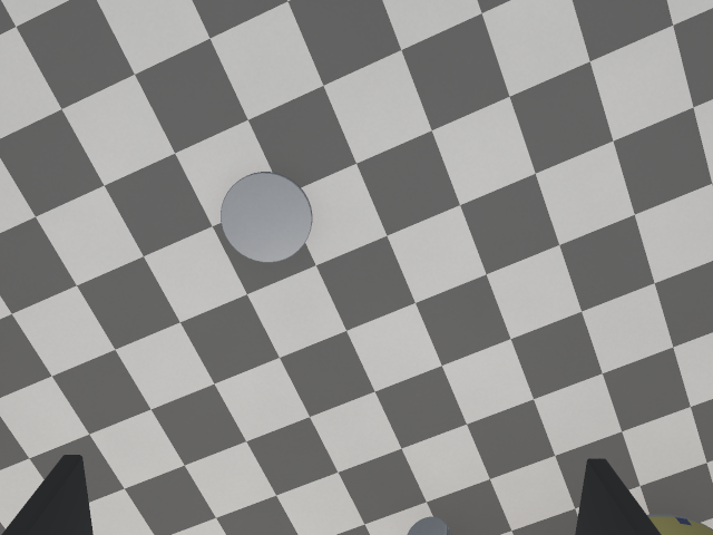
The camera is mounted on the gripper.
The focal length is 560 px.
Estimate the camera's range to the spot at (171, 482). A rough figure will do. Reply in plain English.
The distance from the camera to the spot at (171, 482) is 0.15 m.
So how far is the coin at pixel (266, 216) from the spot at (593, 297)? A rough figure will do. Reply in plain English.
A straight line from the coin at pixel (266, 216) to the spot at (593, 297) would be 0.08 m long.
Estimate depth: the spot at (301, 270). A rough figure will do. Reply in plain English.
In this image, the depth of the spot at (301, 270) is roughly 0.14 m.
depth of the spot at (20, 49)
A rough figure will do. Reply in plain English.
From the lens, the spot at (20, 49) is about 0.12 m away.
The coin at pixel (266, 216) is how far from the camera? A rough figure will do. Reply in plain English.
The coin at pixel (266, 216) appears at a camera distance of 0.13 m.
